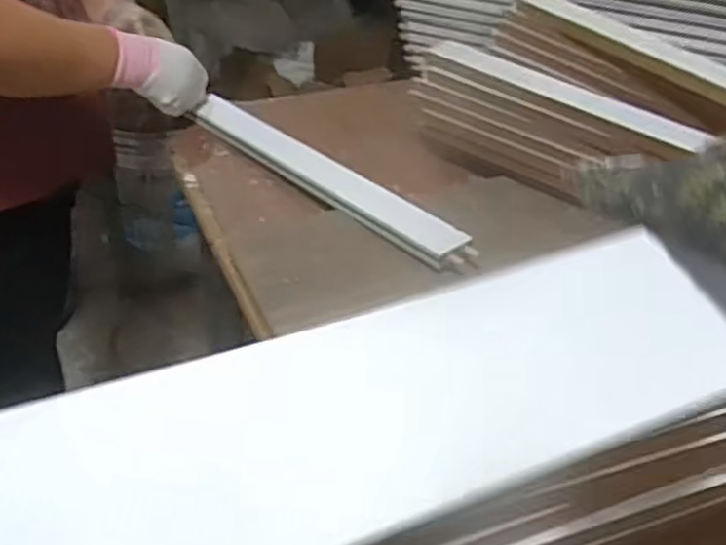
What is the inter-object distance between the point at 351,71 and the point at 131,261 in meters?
0.71

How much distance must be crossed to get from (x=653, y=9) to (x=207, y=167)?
22.77 inches

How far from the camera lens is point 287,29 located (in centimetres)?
175.3

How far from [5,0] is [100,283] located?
120.1 centimetres

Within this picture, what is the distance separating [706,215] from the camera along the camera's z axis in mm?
180

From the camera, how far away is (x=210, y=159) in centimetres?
83.0

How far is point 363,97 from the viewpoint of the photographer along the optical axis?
3.135ft

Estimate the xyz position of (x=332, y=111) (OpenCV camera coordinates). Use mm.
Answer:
(-39, -206, 949)

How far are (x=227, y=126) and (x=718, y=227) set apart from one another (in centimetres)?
75.7

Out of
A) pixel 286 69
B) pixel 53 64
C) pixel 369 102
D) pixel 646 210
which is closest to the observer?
pixel 646 210

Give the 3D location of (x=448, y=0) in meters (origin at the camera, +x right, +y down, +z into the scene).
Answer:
(0.115, -0.366, 0.996)

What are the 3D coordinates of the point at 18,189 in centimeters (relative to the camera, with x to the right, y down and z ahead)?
(-42.7, -10.3, 92.1)

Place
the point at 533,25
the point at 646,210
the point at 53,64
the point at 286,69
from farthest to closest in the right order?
1. the point at 286,69
2. the point at 533,25
3. the point at 53,64
4. the point at 646,210

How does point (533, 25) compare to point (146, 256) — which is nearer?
point (533, 25)

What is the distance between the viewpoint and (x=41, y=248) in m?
1.05

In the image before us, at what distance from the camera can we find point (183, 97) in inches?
33.40

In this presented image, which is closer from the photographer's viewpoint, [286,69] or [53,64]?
[53,64]

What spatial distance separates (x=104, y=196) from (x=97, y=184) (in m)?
0.07

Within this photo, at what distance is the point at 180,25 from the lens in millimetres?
1784

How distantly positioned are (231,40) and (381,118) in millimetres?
914

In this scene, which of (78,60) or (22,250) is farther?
(22,250)

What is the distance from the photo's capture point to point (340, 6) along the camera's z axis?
6.107ft

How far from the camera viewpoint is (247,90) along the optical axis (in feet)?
5.73
